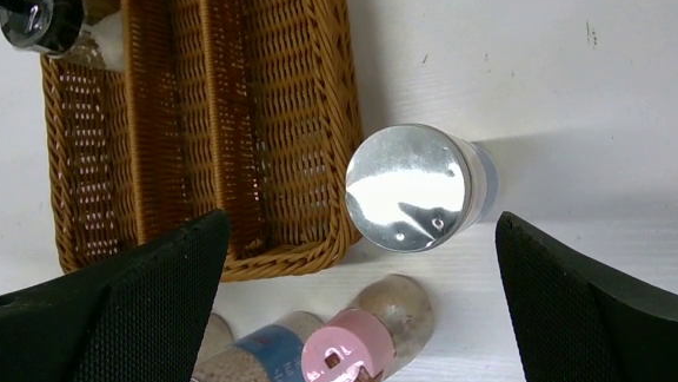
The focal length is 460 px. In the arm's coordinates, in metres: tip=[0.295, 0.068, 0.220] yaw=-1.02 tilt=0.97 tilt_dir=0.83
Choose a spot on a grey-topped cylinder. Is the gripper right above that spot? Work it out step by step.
Grey-topped cylinder: at (410, 188)
Going straight down, the gripper lands at: (415, 210)
Error right in the picture ≈ -0.002 m
Error up in the picture ≈ 0.010 m
Picture right, in the arm's axes = (cos(yaw), sin(yaw)) = (cos(-1.02), sin(-1.02)) = (0.523, -0.852)
Picture up, in the arm's axes = (-sin(yaw), cos(yaw)) = (0.852, 0.523)
Move = error right * picture right + error up * picture up = -0.002 * (0.523, -0.852) + 0.010 * (0.852, 0.523) = (0.007, 0.007) m
New position = tip + move = (0.295, 0.068) + (0.007, 0.007) = (0.302, 0.075) m
Length of the move = sqrt(0.007^2 + 0.007^2) = 0.010 m
Lined up (within 0.02 m)? 0.010 < 0.02, so yes
